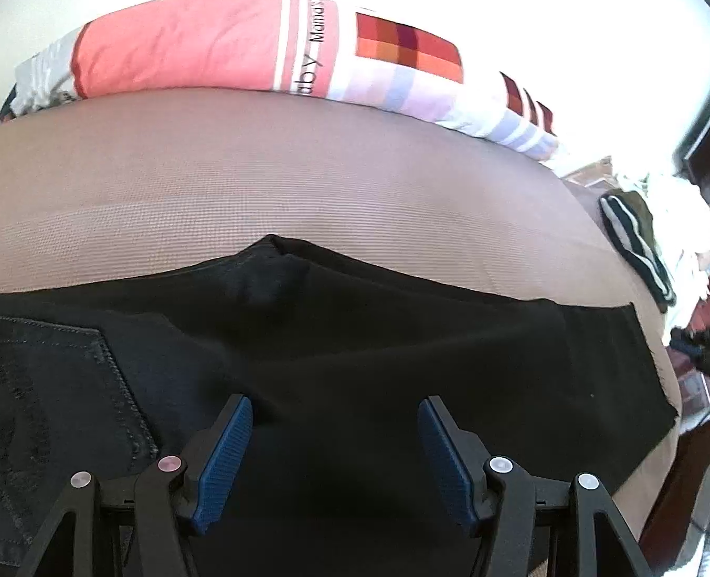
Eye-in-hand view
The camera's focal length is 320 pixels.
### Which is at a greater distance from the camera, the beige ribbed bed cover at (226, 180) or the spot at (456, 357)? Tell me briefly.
The beige ribbed bed cover at (226, 180) is further.

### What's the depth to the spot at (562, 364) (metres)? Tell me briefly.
Its depth is about 0.227 m.

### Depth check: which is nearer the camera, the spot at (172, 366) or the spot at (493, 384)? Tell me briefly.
The spot at (172, 366).

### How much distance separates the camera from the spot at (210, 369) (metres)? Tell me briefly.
It's 0.133 m away.

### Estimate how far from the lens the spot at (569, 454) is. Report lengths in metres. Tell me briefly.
I'd estimate 0.178 m.

